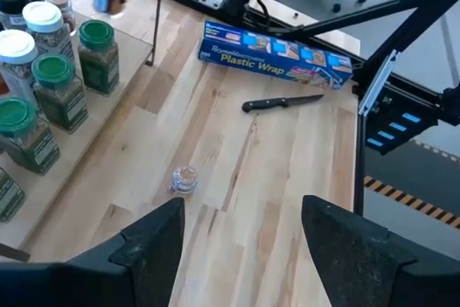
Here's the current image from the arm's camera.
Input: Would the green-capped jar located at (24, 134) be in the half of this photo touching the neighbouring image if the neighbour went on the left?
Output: yes
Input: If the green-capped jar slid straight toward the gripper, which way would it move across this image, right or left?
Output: right
